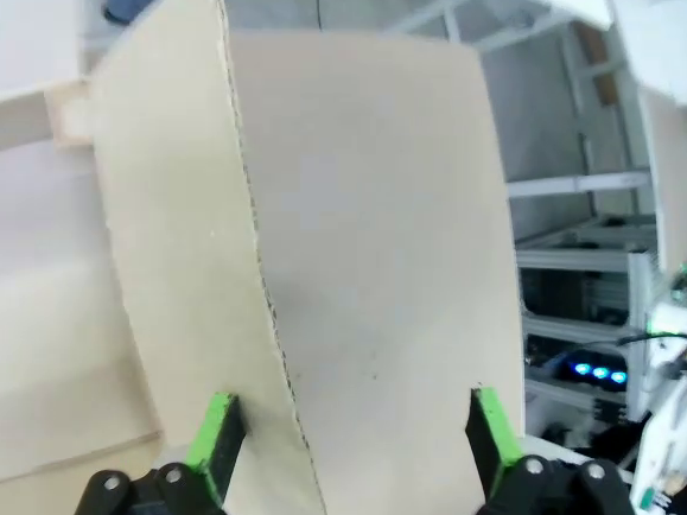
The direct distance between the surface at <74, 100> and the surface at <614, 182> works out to 146.4 centimeters.
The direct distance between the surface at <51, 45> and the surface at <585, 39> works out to 279.8 centimeters.
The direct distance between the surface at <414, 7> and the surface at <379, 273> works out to 148.0 centimeters.
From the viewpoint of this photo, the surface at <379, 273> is 39.4 centimeters away.
